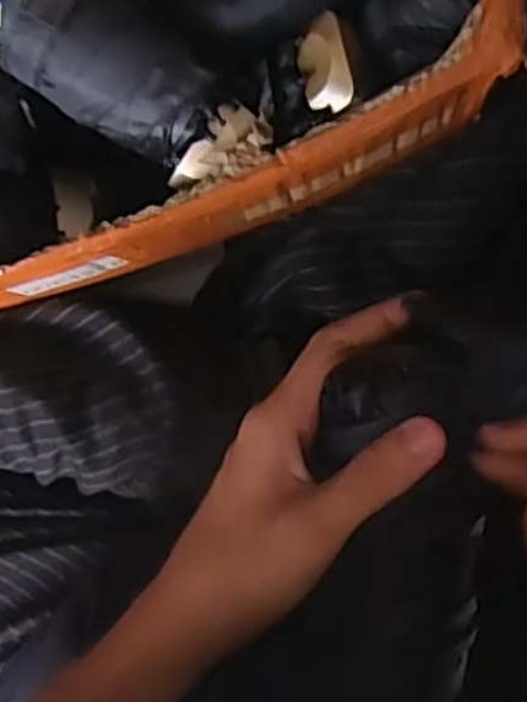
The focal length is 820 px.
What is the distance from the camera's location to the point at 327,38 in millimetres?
389

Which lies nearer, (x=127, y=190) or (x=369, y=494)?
(x=369, y=494)

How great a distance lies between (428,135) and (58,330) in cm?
23.5

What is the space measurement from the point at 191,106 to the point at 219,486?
0.586ft

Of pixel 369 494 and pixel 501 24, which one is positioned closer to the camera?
pixel 369 494

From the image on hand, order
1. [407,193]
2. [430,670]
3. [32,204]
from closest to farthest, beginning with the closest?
[430,670] → [32,204] → [407,193]

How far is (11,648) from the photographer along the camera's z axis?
1.517 feet

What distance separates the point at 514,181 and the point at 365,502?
244 millimetres

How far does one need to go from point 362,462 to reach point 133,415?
22.1 centimetres

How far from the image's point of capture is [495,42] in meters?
0.375

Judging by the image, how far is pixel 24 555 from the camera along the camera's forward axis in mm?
477

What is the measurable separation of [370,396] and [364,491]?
35mm

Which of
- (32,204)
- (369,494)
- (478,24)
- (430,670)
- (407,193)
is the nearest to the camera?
(369,494)

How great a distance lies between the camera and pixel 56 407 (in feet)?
1.524

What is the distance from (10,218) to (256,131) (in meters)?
0.132

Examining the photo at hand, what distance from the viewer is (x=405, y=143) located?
429 millimetres

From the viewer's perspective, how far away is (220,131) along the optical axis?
15.46 inches

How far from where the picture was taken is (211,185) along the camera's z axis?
38.5cm

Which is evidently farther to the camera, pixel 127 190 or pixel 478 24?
pixel 127 190

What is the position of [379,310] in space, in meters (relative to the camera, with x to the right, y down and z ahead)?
(0.045, -0.016, 0.317)

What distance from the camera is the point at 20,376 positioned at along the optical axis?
18.19 inches

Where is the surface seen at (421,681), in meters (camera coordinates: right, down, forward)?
(0.059, 0.123, 0.300)

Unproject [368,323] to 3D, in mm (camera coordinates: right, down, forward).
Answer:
(40, -10, 315)
